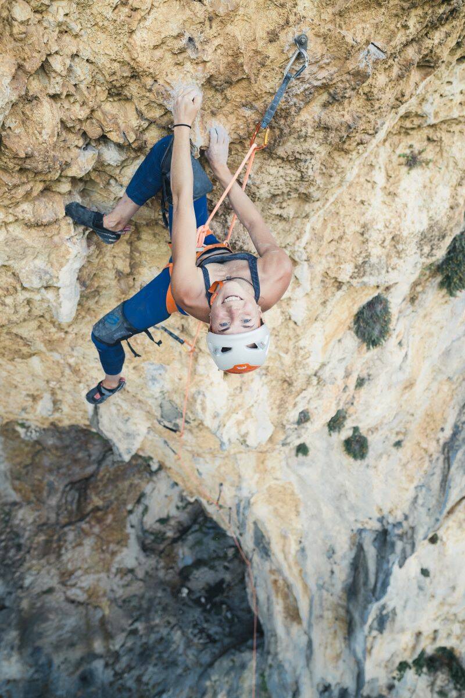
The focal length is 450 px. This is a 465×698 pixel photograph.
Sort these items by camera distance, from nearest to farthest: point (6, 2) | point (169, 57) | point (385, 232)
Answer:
point (6, 2) < point (169, 57) < point (385, 232)

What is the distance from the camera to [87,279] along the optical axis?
16.0ft

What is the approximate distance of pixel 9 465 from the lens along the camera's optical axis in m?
9.44

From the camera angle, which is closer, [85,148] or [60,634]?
[85,148]

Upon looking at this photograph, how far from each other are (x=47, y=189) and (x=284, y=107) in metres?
2.03

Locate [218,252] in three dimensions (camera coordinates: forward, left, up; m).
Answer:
(3.62, 0.11, 0.78)

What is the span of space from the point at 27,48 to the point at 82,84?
427mm

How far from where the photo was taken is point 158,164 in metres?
3.48

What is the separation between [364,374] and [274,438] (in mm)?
1729

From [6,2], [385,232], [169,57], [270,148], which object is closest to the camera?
[6,2]

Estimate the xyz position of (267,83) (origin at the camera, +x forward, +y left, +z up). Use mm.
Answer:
(3334, -261, 1970)

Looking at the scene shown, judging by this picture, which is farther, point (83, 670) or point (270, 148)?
point (83, 670)

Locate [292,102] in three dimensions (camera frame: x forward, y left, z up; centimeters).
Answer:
(347, -46, 190)

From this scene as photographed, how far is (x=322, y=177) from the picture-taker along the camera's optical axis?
162 inches

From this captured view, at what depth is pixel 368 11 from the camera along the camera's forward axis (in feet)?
10.1

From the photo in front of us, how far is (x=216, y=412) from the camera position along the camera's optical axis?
6.28m

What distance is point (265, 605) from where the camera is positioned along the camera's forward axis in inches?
407

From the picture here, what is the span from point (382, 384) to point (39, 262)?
5.32m

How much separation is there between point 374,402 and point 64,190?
18.6ft

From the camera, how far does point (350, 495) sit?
841 cm

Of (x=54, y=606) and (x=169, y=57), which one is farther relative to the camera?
(x=54, y=606)

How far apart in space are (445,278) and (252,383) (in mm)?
3111

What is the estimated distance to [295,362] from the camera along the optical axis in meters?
6.13
